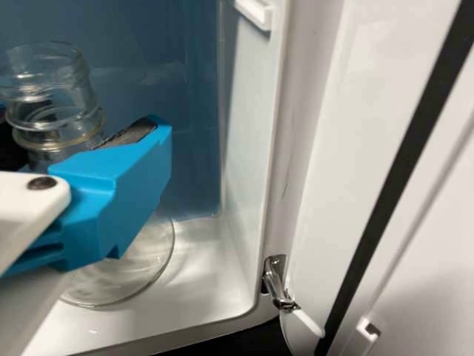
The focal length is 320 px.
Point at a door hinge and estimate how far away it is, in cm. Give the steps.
Pixel: (274, 267)
Edge pixels: (271, 256), (285, 310)
Size in the image = √((285 - 271)² + (310 - 256)²) = 56 px
True size ≈ 2.8 cm
Distance from the camera = focal length · true size / size in the image = 320 · 2.8 / 56 = 16.0 cm
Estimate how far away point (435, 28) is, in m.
0.072
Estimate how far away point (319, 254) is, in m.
0.136
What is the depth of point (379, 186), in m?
0.099
